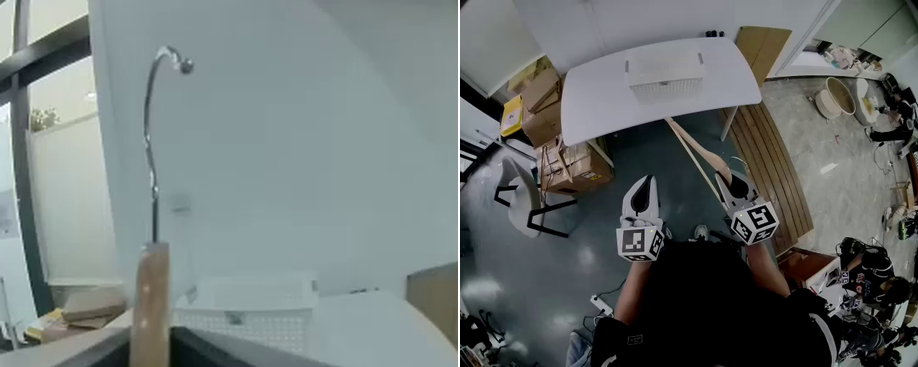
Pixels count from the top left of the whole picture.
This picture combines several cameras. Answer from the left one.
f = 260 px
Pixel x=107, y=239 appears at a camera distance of 62 in.
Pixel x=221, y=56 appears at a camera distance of 50 in.
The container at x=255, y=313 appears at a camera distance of 20 in.
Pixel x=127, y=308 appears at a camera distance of 46 in.
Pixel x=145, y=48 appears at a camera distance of 51 in.
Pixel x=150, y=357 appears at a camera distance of 3 in.
